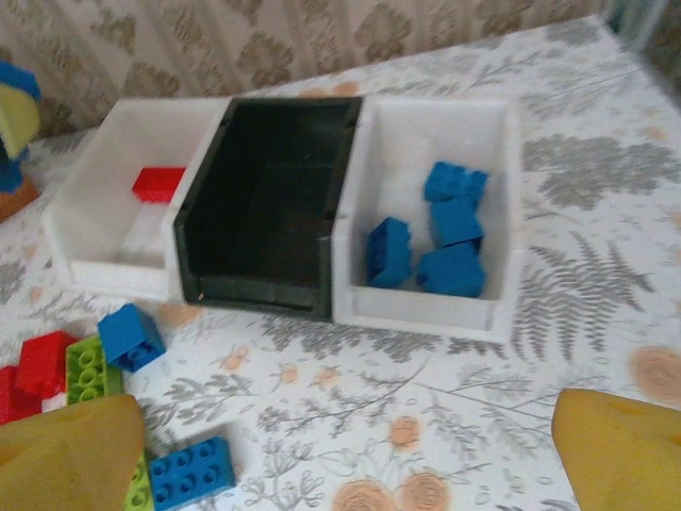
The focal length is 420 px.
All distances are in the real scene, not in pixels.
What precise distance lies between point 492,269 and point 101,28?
18.08 inches

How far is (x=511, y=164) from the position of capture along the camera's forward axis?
0.936 feet

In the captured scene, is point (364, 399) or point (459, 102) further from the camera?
point (459, 102)

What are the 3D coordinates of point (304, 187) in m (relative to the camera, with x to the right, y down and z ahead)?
(-0.038, -0.065, 0.403)

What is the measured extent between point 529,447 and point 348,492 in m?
0.119

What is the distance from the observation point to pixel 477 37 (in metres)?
0.500

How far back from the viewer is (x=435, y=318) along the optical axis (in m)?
0.279

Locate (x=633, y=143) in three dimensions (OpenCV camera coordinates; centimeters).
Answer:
(26.3, -10.2, 37.3)

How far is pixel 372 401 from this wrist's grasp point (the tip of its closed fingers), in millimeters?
211

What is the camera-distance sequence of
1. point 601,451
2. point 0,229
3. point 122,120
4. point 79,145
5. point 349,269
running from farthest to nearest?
point 79,145 > point 0,229 > point 122,120 > point 349,269 > point 601,451

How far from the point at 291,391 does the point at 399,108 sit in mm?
237

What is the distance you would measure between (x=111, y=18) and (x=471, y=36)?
40.4 cm

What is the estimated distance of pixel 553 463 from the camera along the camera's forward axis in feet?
0.840

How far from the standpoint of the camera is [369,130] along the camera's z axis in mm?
324

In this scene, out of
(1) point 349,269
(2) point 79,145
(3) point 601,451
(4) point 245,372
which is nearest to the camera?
(3) point 601,451

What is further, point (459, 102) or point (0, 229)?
point (0, 229)

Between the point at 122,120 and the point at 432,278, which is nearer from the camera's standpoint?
the point at 432,278

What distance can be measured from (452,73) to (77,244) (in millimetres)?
413

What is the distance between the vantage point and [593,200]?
1.144 feet

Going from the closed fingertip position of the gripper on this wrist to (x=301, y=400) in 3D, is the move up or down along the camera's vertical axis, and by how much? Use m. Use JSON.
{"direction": "down", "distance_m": 0.070}

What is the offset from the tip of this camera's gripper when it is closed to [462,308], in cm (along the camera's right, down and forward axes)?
(7.7, -0.1, 18.0)

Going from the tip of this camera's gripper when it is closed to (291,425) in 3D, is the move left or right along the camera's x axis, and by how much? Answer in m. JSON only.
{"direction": "left", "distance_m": 0.038}

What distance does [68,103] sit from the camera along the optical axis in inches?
19.58

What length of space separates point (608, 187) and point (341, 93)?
0.288 m

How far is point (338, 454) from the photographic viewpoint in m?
0.279

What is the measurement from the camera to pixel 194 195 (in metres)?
0.314

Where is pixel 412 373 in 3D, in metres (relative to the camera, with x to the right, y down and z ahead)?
(0.049, 0.085, 0.298)
